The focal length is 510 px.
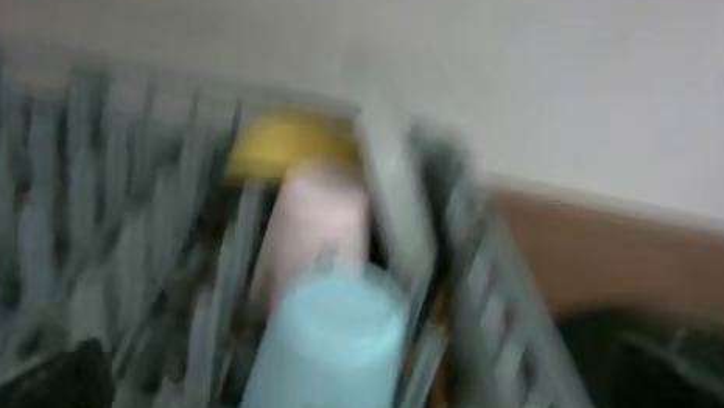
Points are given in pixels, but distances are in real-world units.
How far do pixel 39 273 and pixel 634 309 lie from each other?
1.491 ft

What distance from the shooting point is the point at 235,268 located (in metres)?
0.341

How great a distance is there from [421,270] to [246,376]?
0.435 ft

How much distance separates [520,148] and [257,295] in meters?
0.419

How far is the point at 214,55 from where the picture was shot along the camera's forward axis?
22.98 inches

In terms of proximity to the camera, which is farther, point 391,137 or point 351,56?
point 351,56

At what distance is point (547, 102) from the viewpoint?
23.84 inches

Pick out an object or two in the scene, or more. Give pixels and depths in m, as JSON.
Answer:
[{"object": "blue cup", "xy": [323, 362], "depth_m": 0.208}]

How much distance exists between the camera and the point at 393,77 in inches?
23.35

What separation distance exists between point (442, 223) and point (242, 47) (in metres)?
0.317

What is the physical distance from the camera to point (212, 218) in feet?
1.400

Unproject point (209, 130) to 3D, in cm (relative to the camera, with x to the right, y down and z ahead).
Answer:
(-14.3, -7.0, 47.1)

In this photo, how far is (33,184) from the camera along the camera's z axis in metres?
0.392

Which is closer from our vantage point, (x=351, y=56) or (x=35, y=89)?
(x=35, y=89)

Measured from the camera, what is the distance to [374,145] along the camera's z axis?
302 millimetres

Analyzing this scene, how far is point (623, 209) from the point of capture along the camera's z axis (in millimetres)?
677

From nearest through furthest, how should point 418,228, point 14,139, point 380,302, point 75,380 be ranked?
point 75,380 → point 380,302 → point 418,228 → point 14,139

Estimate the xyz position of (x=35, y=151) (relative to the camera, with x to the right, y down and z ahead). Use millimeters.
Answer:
(-266, -43, 407)
